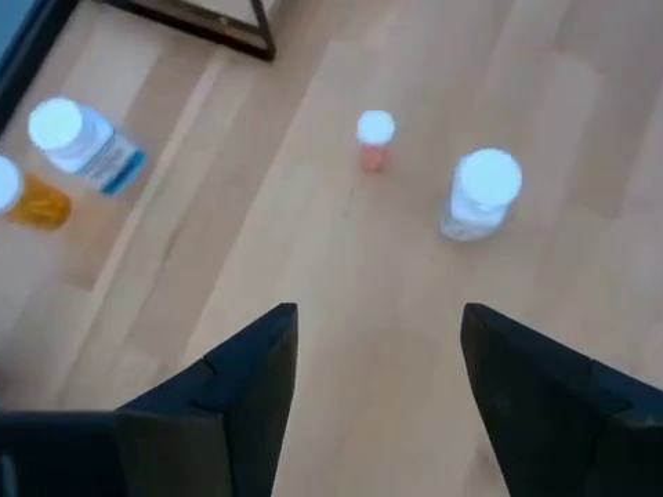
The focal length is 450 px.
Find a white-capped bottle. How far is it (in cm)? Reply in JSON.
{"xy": [486, 187], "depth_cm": 28.4}
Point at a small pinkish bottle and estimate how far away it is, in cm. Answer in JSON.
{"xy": [376, 130], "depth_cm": 31.8}
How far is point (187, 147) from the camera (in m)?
0.390
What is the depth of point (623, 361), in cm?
33.9
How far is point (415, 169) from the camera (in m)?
0.376
